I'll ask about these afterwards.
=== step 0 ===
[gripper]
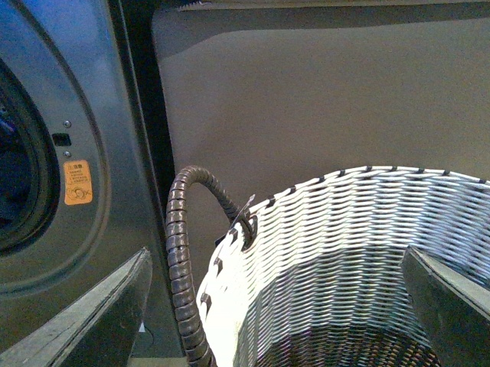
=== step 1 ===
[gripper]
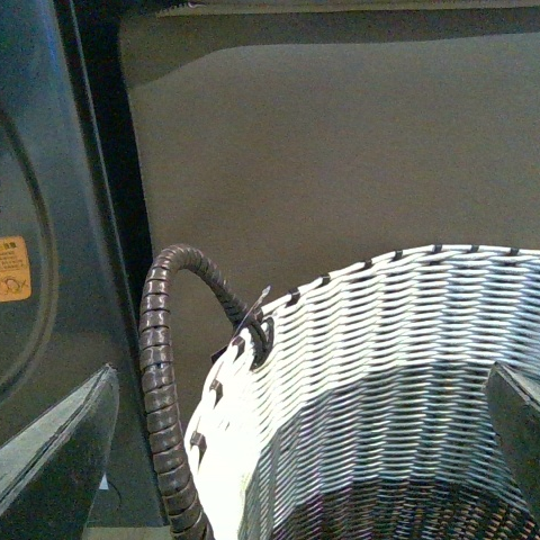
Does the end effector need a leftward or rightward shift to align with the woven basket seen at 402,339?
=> right
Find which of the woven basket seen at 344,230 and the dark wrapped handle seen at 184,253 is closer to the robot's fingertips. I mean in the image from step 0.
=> the dark wrapped handle
